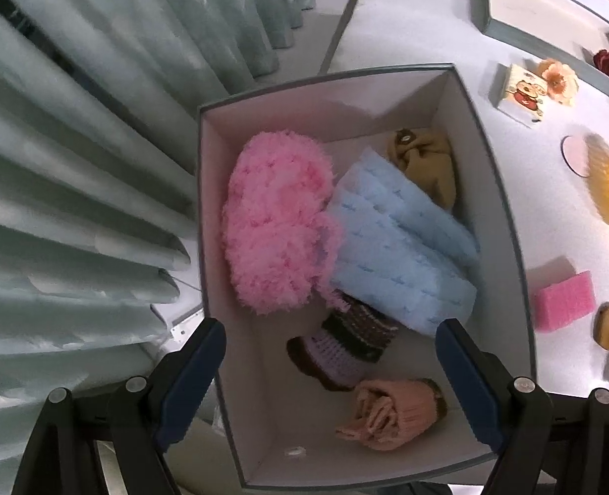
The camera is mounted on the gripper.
Q: which is nearer, the surface at <528, 11> or the surface at <145, 52>
Answer in JSON.
A: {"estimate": "surface at <528, 11>"}
Q: Report the depth value at the surface at <402, 356>. Answer in centimetres. Answer in JSON.
A: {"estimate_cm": 24.1}
Q: Between the surface at <456, 294> and the surface at <264, 251>, what's the distance? Answer in centimetres. Answer in JSON.
A: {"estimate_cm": 14.3}
Q: What's the camera's distance to the surface at <264, 251>? Answer in centimetres. Answer in JSON.
A: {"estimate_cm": 19.5}
Q: Range to the surface at <233, 389>? Answer in centimetres. Answer in JSON.
A: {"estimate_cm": 18.8}
Q: At what distance from the camera does the surface at <265, 216> appear? Answer in centimetres. Answer in JSON.
A: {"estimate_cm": 20.0}
